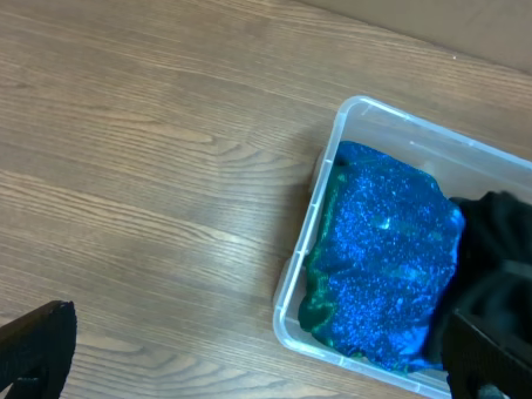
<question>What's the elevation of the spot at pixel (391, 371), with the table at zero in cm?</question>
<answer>12.6 centimeters.</answer>
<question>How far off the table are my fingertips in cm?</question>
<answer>41.0 centimeters.</answer>
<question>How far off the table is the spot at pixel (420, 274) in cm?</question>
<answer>13.4 centimeters.</answer>
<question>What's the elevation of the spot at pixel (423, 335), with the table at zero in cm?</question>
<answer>13.6 centimeters.</answer>
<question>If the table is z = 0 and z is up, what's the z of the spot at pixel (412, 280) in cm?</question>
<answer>13.5 centimeters.</answer>
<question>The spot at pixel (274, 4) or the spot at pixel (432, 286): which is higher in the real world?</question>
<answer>The spot at pixel (432, 286).</answer>
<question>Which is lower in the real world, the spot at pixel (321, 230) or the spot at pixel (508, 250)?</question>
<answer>The spot at pixel (321, 230).</answer>
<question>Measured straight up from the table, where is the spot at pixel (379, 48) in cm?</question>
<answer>0.0 centimeters.</answer>
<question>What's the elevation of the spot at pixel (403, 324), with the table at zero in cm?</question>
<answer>13.6 centimeters.</answer>
